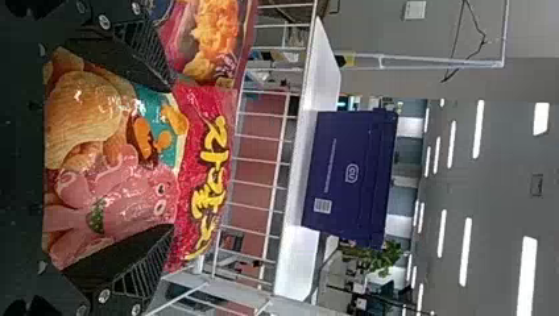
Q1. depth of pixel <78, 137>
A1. 129 mm

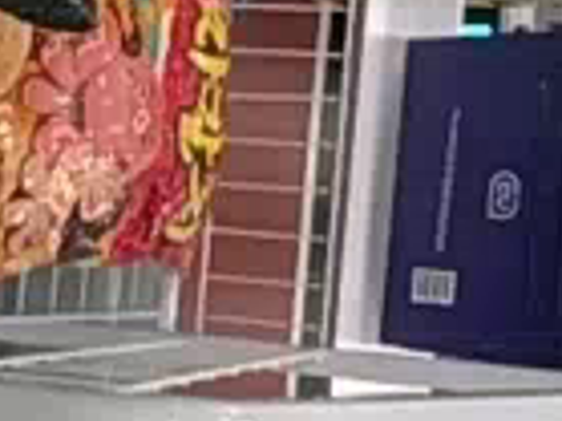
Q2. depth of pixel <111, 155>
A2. 363 mm

